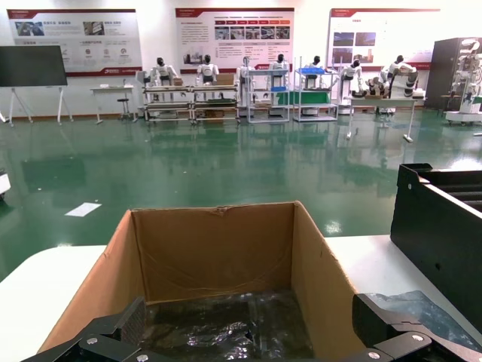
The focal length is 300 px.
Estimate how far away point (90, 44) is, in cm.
666.2
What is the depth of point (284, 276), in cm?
46.6
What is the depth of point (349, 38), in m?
6.84
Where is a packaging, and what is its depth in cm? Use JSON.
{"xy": [168, 254], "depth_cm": 43.8}
